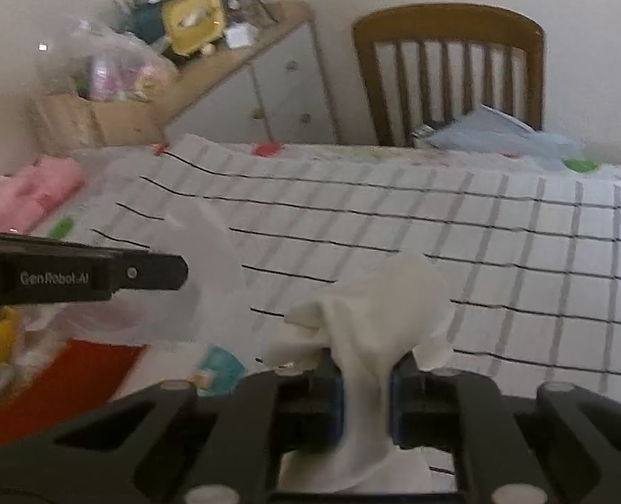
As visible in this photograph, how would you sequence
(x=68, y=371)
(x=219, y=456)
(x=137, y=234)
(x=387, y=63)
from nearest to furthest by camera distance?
(x=219, y=456)
(x=68, y=371)
(x=137, y=234)
(x=387, y=63)

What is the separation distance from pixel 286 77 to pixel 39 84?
540 mm

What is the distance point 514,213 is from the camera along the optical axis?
1.472ft

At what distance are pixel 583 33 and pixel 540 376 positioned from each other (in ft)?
3.073

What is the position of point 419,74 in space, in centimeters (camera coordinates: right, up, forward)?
(24.0, 40.1, 111.2)

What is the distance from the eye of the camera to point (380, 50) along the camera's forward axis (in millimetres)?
1141

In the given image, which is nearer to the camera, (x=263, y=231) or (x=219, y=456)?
(x=219, y=456)

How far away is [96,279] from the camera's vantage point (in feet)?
0.657

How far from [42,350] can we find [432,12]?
0.957 metres

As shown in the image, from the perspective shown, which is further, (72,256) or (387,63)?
(387,63)

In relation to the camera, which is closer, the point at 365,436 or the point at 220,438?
the point at 220,438

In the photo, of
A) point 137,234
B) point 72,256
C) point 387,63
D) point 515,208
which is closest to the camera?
point 72,256

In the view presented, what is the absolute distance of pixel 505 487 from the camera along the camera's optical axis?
58mm

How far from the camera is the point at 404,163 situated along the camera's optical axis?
22.01 inches

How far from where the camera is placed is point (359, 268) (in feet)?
1.459

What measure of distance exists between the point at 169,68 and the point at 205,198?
45.4cm

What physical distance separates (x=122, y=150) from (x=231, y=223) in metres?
0.361

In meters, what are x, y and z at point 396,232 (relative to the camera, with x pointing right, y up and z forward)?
(0.078, 0.018, 0.469)

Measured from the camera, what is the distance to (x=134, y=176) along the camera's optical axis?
69.3cm

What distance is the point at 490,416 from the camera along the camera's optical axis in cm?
7.9

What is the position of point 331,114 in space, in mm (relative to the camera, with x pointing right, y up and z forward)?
(50, 354, 1320)

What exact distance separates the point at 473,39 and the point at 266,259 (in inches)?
29.24

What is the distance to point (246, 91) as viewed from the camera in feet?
3.245
